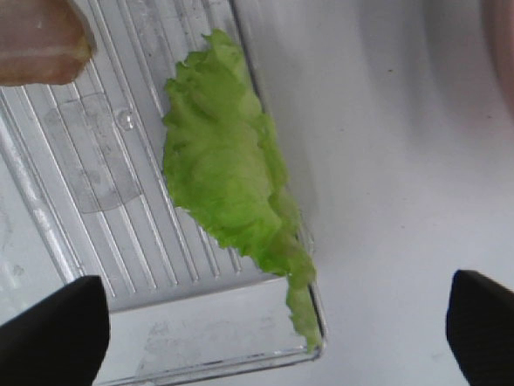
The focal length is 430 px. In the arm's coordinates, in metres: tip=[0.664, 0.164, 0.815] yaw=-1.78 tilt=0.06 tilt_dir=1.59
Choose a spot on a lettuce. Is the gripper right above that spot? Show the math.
Lettuce: pixel (223, 165)
Going straight down, the gripper lands at: (283, 229)
Error right in the picture ≈ -0.027 m
Error up in the picture ≈ 0.016 m
Picture right, in the arm's axes = (cos(yaw), sin(yaw)) = (cos(-1.78), sin(-1.78)) = (-0.208, -0.978)
Picture up, in the arm's axes = (-sin(yaw), cos(yaw)) = (0.978, -0.208)
Move = error right * picture right + error up * picture up = -0.027 * (-0.208, -0.978) + 0.016 * (0.978, -0.208) = (0.021, 0.023) m
New position = tip + move = (0.664, 0.164) + (0.021, 0.023) = (0.685, 0.187) m
Distance to move = sqrt(0.021^2 + 0.023^2) = 0.031 m
Lined up (within 0.02 m)? 0.031 >= 0.02, so no
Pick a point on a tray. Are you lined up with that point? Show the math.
Tray: pixel (78, 165)
Going straight down, the gripper lands at: (283, 229)
Error right in the picture ≈ -0.098 m
Error up in the picture ≈ 0.008 m
Picture right, in the arm's axes = (cos(yaw), sin(yaw)) = (cos(-1.78), sin(-1.78)) = (-0.208, -0.978)
Picture up, in the arm's axes = (-sin(yaw), cos(yaw)) = (0.978, -0.208)
Move = error right * picture right + error up * picture up = -0.098 * (-0.208, -0.978) + 0.008 * (0.978, -0.208) = (0.028, 0.094) m
New position = tip + move = (0.664, 0.164) + (0.028, 0.094) = (0.692, 0.258) m
Distance to move = sqrt(0.028^2 + 0.094^2) = 0.098 m
Lined up (within 0.02 m)? 0.098 >= 0.02, so no
